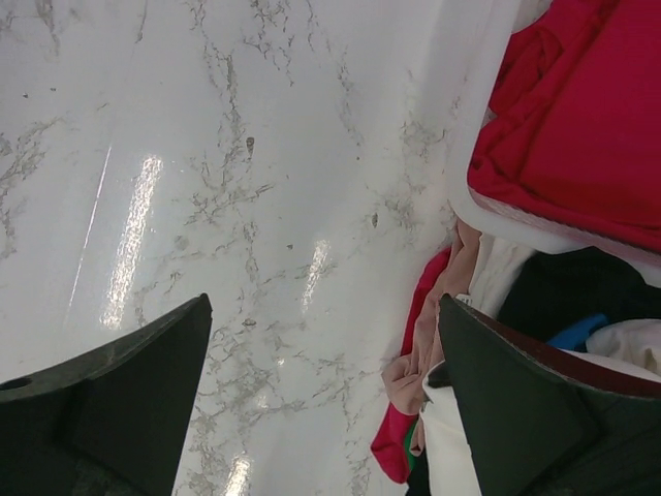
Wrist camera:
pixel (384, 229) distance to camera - 37.2 cm.
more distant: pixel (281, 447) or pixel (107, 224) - Pixel (281, 447).
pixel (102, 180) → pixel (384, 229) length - 25.1 cm.
